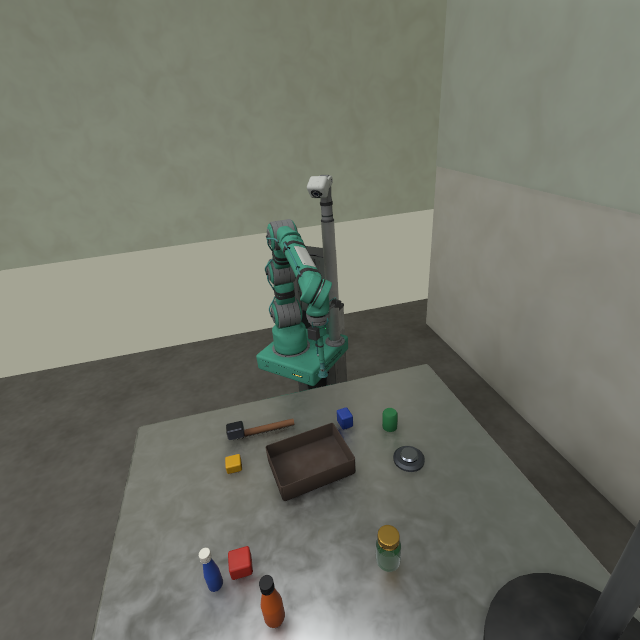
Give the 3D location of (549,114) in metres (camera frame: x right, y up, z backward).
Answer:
(1.090, 0.976, -1.857)

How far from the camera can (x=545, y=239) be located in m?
2.02

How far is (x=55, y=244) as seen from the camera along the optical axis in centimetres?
581.7

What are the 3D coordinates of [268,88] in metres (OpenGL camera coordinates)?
(-0.734, 3.298, -5.571)

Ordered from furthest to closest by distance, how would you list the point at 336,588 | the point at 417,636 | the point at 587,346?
the point at 587,346 → the point at 336,588 → the point at 417,636

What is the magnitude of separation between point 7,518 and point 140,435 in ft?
4.91

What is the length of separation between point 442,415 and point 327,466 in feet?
1.40

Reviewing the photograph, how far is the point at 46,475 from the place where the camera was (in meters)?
2.34

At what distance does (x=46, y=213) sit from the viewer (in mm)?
5605

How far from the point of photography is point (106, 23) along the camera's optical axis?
483.2 centimetres

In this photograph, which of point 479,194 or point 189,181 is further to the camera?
point 189,181

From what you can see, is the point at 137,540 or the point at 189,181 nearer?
the point at 137,540

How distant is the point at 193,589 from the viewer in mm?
876

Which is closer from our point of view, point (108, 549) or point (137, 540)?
point (137, 540)

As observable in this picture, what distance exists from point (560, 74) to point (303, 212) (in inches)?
196.14

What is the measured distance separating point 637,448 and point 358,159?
5638 millimetres

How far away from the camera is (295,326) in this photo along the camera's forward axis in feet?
5.60

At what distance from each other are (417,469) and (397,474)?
0.06 metres

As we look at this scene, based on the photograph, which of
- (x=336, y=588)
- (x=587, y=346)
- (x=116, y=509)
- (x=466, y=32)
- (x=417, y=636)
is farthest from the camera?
(x=466, y=32)

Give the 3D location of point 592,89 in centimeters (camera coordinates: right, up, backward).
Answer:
(113.5, 96.0, -162.8)

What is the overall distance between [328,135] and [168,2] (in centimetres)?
258.7

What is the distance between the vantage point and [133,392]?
2.98 meters

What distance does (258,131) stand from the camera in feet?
19.00
